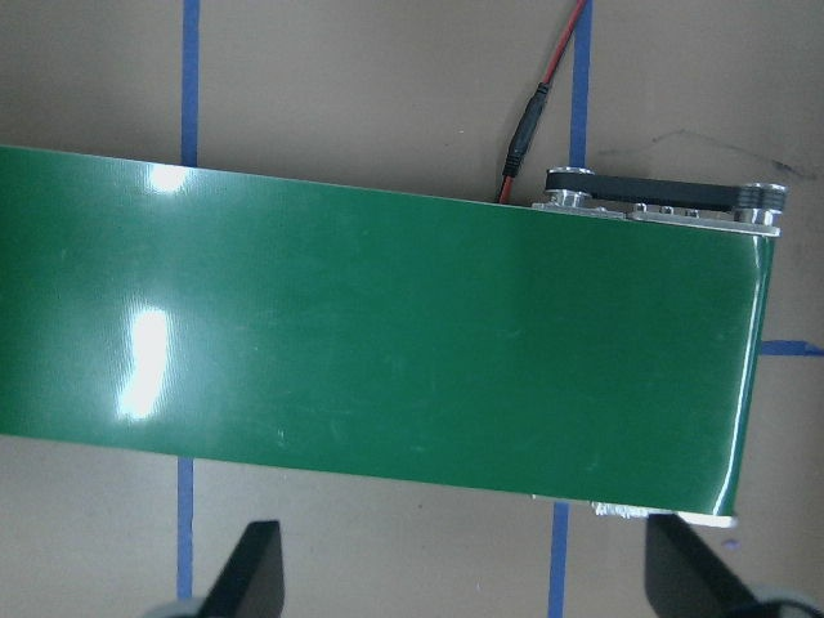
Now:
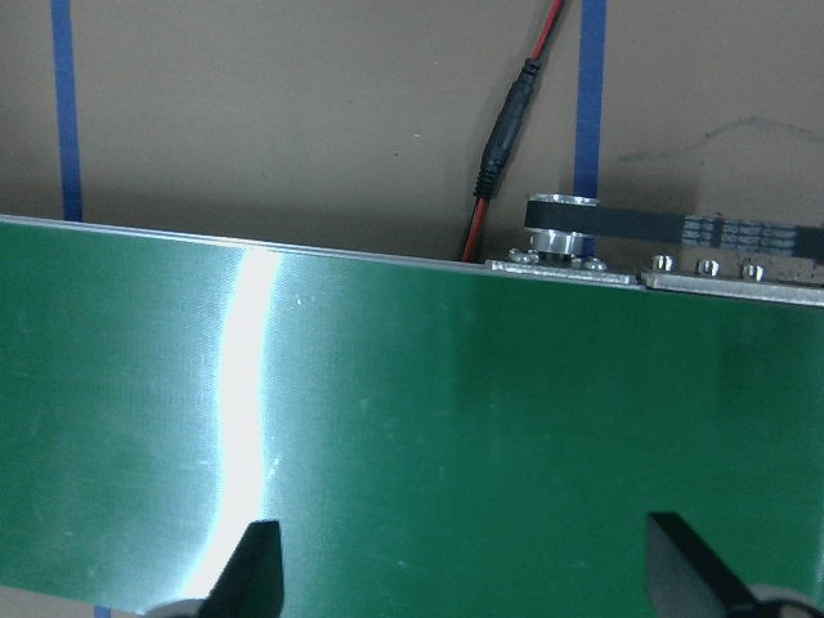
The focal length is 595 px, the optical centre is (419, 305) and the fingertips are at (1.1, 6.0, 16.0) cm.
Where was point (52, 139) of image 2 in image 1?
[176, 119]
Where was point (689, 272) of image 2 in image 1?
[657, 211]
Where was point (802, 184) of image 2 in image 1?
[713, 174]
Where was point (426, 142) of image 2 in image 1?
[468, 136]
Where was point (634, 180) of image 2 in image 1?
[608, 168]
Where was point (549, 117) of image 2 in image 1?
[552, 124]
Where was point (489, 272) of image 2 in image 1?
[532, 208]
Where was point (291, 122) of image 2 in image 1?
[368, 117]
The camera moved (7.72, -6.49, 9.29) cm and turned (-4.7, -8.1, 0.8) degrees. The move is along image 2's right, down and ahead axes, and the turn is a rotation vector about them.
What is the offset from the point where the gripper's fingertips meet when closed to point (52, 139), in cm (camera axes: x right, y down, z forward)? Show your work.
Match in image 1: (176, 119)
Lens distortion: small
Without the rotation = (176, 119) rotated by (4.7, 8.1, -0.8) degrees = (261, 77)
Parallax in x = 261 - 52 = 209 px
Pixels from centre = 261 - 419 = -158 px
Depth = (focal length * move right - pixels from centre * move ahead) / parallax = (595 * 7.72 - (-158) * 9.29) / 209 = (4593.4 - (-1467.82)) / 209 = 6061.22 / 209 = 29.0 cm
Right of the camera = (x - centre x) * depth / focal length = (52 - 419) * 29.0 / 595 = -17.9 cm
Down from the camera = (y - centre y) * depth / focal length = (139 - 305) * 29.0 / 595 = -8.1 cm
Offset = (right, down, depth) - fingertips = (-17.9, -8.1, 29.0) - (1.1, 6.0, 16.0) = (-19.0, -14.1, 13.0) cm
Would the fingertips close on that exact spot? no
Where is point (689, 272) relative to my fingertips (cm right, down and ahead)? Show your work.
Match in image 1: (657, 211)
Lens distortion: small
Without the rotation = (657, 211) rotated by (4.7, 8.1, -0.8) degrees = (765, 147)
Parallax in y = 147 - 272 = -125 px
Pixels from centre = 147 - 305 = -158 px
Depth = (focal length * move down - pixels from centre * move ahead) / parallax = (595 * (-6.49) - (-158) * 9.29) / (-125) = (-3861.55 - (-1467.82)) / (-125) = -2393.73 / (-125) = 19.1 cm
Right of the camera = (x - centre x) * depth / focal length = (689 - 419) * 19.1 / 595 = 8.7 cm
Down from the camera = (y - centre y) * depth / focal length = (272 - 305) * 19.1 / 595 = -1.1 cm
Offset = (right, down, depth) - fingertips = (8.7, -1.1, 19.1) - (1.1, 6.0, 16.0) = (7.6, -7.1, 3.1) cm
Would the fingertips close on that exact spot? no
